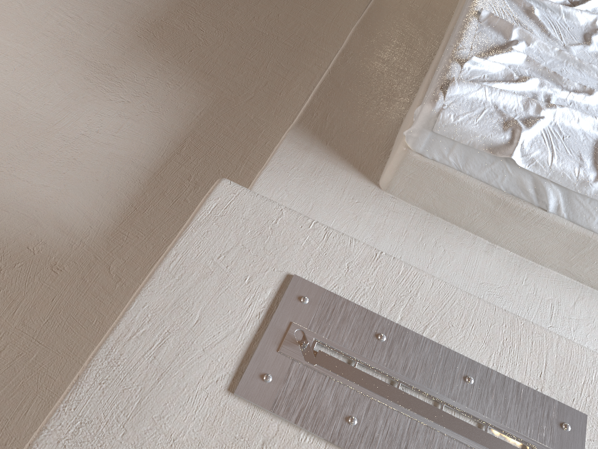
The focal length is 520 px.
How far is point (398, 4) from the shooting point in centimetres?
256

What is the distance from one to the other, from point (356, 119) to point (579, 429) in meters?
1.33

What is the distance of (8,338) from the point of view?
155 centimetres

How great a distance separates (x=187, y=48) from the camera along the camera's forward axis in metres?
2.40

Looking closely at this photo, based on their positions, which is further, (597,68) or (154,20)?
(154,20)

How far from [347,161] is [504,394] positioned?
40.7 inches

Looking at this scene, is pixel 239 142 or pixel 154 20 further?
pixel 154 20

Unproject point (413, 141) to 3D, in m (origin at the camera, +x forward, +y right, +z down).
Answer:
(1.66, 0.37, -0.26)

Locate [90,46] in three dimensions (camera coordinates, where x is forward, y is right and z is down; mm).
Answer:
(2289, -920, -781)

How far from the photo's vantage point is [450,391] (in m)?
1.10

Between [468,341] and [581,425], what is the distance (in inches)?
11.2

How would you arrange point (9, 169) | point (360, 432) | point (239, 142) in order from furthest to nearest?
1. point (239, 142)
2. point (9, 169)
3. point (360, 432)

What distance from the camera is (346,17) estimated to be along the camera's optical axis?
2.77 metres

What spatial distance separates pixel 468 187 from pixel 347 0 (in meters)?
1.64

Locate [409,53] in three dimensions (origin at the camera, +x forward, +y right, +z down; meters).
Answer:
(2.36, 0.50, -0.77)

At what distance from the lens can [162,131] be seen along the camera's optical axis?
6.89 feet

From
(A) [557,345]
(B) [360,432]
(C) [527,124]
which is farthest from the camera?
(C) [527,124]

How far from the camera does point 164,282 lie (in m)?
1.12

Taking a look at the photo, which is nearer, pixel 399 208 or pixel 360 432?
pixel 360 432

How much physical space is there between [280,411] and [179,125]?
4.72ft

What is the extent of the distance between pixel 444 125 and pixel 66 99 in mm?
1498

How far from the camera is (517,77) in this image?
1670 mm

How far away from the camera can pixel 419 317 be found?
1192 mm
